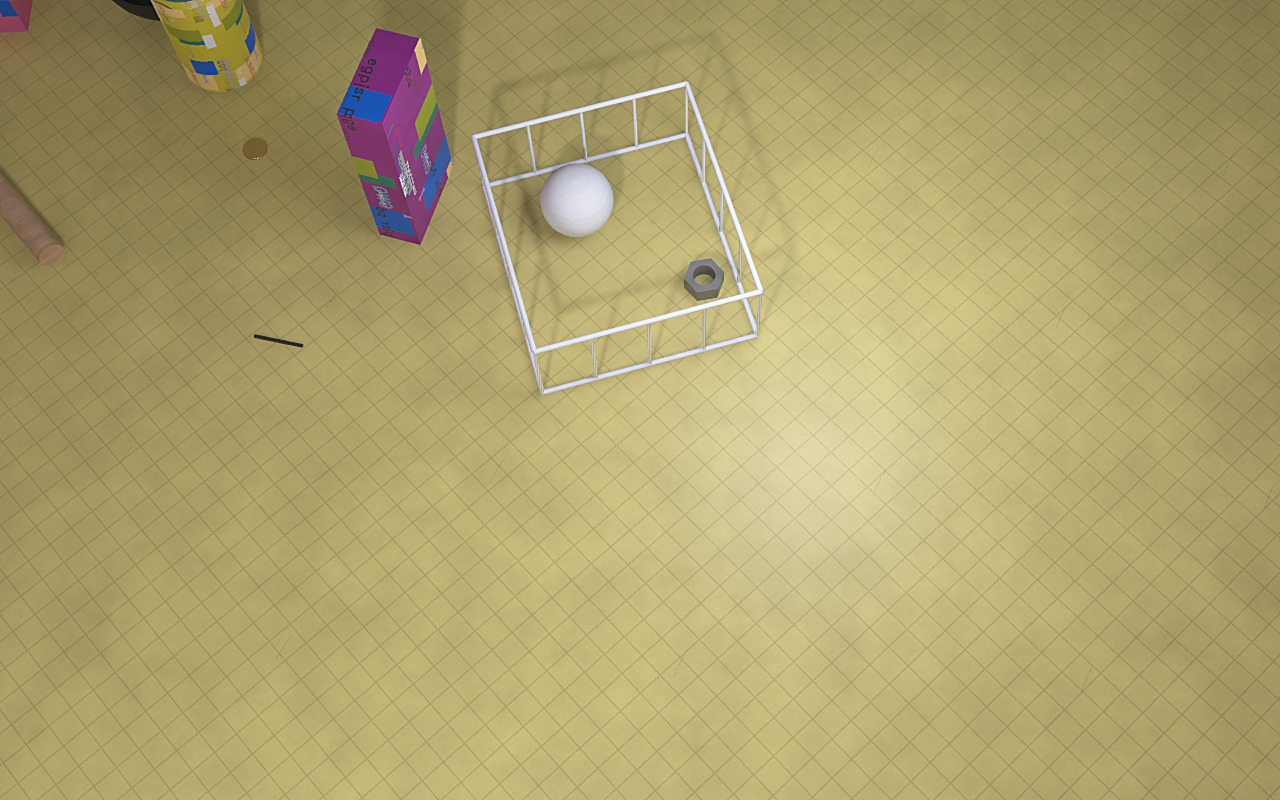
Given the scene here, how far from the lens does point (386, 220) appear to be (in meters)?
1.42

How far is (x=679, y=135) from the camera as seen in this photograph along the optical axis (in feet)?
4.85

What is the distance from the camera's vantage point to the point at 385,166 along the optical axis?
52.27 inches

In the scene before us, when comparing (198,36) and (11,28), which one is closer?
(198,36)

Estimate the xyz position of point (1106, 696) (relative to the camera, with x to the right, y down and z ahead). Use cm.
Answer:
(37.5, 23.8, 125.3)

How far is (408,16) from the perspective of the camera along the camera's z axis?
1553 mm

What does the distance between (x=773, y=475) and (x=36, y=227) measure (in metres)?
0.71

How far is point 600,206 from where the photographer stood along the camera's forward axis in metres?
1.40

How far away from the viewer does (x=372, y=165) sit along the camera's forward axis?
133.3 centimetres

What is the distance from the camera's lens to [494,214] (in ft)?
4.44

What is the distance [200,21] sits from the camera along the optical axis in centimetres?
141.8

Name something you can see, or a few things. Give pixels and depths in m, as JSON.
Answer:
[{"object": "box", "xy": [396, 135], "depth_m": 1.304}, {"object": "ball", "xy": [576, 200], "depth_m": 1.387}]

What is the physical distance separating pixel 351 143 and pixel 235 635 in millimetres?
422

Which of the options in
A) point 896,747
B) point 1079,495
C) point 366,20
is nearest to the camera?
point 896,747

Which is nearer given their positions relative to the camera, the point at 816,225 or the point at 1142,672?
the point at 1142,672

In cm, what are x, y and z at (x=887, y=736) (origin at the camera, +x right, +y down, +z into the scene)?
(19.8, 26.9, 124.5)

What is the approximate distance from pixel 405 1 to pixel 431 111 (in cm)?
24.0

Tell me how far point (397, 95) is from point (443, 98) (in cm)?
23.3
